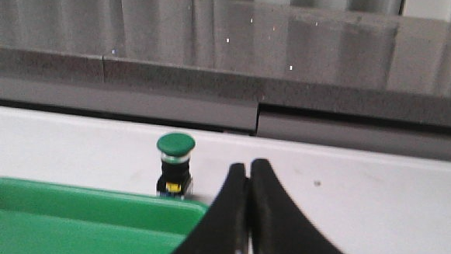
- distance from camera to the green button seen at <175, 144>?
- Approx. 381 mm
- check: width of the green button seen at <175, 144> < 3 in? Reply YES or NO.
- YES
